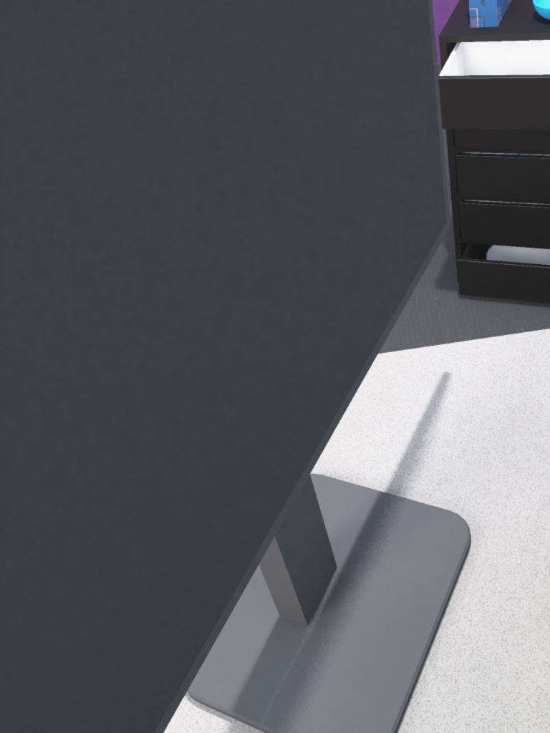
[request] Estimate the camera's range to the spot at pixel (x=208, y=61). Roughly is fine. Write numbers in words.
[reply] Thirty-eight centimetres.
[request] Please tell me the depth of the spot at pixel (x=158, y=222) as seen from the camera. Roughly is fine. Write numbers in words.
[reply] Thirty-seven centimetres.
[request] I need to know: is the spot at pixel (x=138, y=209) over 19 centimetres from the camera? Write 1 for yes and 0 for no.
[reply] 1
[request] camera to the spot at pixel (x=448, y=282) distance pls
Roughly is fine. Write numbers in words.
[reply] Two hundred thirty-two centimetres.
